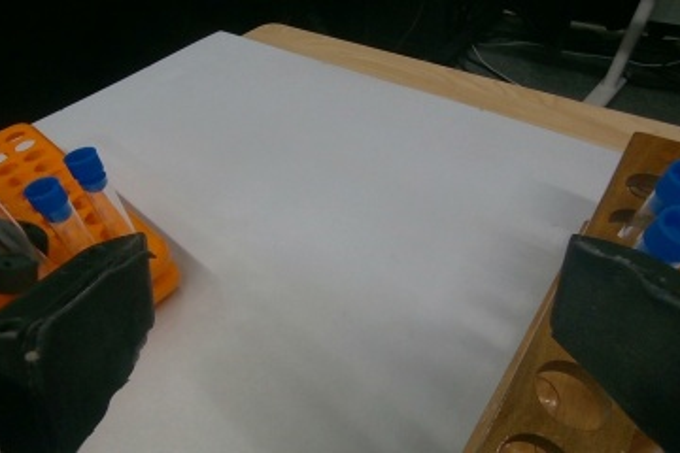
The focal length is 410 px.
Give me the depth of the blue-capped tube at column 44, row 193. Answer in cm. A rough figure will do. 19 centimetres
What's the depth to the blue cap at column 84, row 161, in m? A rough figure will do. 0.20 metres
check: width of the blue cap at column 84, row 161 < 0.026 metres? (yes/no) yes
